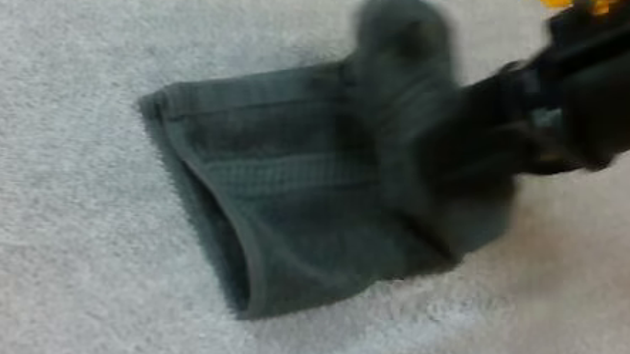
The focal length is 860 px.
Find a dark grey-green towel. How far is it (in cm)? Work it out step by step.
Location: (313, 206)
Edges: (197, 225), (454, 115)
Span in the image = √((454 − 197)² + (225 − 115)²) = 280 px
Actual span ≈ 13.0 cm
Distance = focal length × actual span / span in the image = 860 × 13.0 / 280 = 39.9 cm
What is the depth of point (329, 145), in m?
0.456
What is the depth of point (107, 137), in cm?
39.5
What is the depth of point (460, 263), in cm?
48.3
